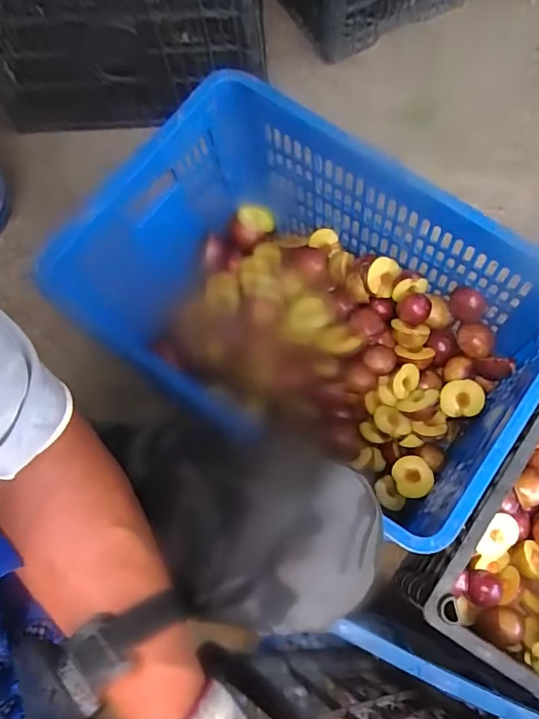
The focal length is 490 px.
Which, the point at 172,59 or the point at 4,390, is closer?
the point at 4,390

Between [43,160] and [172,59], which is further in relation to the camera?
[43,160]

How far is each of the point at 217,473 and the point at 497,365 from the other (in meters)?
0.514

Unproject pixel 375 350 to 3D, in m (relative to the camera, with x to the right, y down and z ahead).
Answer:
(0.164, -0.003, 0.709)

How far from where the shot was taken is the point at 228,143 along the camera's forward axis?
0.731 m

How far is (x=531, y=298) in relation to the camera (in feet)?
1.969

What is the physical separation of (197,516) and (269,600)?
68 mm

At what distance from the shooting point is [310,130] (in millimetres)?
633

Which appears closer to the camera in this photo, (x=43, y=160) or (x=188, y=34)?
(x=188, y=34)

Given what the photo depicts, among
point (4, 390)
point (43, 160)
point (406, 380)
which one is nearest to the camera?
point (4, 390)

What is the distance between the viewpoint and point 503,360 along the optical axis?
65.2cm

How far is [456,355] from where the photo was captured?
28.45 inches

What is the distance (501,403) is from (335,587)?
1.471 ft

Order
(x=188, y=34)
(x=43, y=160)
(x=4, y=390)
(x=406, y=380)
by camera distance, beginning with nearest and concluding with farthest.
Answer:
(x=4, y=390)
(x=406, y=380)
(x=188, y=34)
(x=43, y=160)

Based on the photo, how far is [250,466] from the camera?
291 millimetres

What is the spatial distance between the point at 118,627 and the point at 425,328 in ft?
1.891

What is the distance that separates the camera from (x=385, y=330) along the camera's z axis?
72.7 cm

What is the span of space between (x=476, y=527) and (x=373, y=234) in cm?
44.6

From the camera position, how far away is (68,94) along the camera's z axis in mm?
984

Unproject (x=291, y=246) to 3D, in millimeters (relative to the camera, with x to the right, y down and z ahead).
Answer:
(49, -173, 857)

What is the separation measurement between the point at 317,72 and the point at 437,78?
244 millimetres

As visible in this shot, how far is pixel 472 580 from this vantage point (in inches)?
22.43

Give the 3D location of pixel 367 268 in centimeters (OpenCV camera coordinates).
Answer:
(15.3, -12.1, 72.7)
